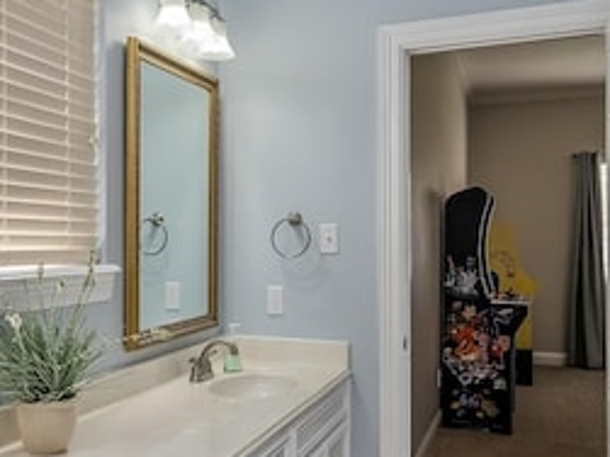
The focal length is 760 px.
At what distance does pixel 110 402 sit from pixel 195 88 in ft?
4.00

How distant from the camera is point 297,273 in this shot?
2953 mm

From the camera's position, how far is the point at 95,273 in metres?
2.09

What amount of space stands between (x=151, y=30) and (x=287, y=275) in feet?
3.48

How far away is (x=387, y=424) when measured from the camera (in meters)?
2.86

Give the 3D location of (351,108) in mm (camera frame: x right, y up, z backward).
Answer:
(156, 447, -2909)

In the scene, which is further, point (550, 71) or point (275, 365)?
point (550, 71)

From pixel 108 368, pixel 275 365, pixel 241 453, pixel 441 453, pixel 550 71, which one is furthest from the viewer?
pixel 550 71

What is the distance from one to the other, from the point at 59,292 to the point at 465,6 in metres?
1.77

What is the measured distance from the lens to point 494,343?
5257mm

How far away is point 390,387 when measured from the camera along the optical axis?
9.39ft

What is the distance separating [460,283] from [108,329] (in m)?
3.56

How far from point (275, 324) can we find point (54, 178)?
124 cm

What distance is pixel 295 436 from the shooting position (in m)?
2.20

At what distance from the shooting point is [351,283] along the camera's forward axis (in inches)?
114

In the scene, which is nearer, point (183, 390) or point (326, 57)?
point (183, 390)

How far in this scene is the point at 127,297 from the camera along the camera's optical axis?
2.28 metres

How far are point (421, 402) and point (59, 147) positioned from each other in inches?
122

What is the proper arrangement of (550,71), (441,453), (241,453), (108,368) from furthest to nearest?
1. (550,71)
2. (441,453)
3. (108,368)
4. (241,453)

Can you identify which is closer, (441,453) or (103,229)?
(103,229)

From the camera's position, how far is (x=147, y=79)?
244 cm

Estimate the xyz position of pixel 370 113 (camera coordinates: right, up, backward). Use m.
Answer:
(0.23, 0.42, -2.89)

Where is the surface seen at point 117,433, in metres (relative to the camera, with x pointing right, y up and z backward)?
(-0.47, -0.52, -1.85)
